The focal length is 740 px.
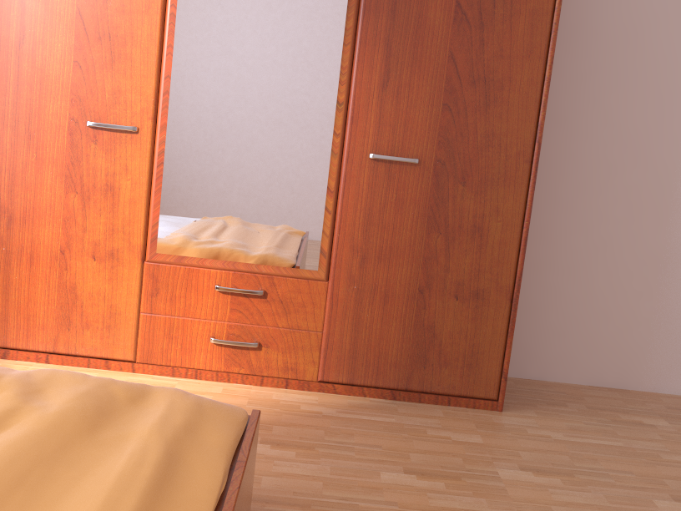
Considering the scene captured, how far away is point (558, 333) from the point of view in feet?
10.7

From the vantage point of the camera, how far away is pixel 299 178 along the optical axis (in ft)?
8.80

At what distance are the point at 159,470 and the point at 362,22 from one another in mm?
1799

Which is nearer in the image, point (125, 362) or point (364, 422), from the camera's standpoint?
point (364, 422)

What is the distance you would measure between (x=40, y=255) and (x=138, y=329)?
45 centimetres

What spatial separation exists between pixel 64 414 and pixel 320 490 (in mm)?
809

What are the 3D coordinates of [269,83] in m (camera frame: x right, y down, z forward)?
(-0.25, -0.61, 2.63)

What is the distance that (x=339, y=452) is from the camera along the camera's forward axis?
7.55 ft

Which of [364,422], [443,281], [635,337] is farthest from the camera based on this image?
[635,337]

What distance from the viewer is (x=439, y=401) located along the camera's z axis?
2820 millimetres

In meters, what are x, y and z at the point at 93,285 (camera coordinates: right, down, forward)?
(-0.91, 0.11, 2.74)

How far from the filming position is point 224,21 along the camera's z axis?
2593 millimetres

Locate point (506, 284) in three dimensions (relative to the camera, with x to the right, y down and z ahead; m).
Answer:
(0.62, 0.11, 2.75)

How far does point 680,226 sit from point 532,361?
2.82 ft

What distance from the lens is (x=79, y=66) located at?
2617 mm

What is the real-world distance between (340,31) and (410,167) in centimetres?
54

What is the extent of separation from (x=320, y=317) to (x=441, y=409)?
566 millimetres

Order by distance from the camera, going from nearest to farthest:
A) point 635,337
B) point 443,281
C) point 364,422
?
point 364,422 < point 443,281 < point 635,337

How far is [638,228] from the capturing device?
10.5ft

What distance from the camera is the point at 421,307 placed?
277 centimetres

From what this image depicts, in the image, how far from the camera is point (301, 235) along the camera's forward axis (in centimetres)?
271
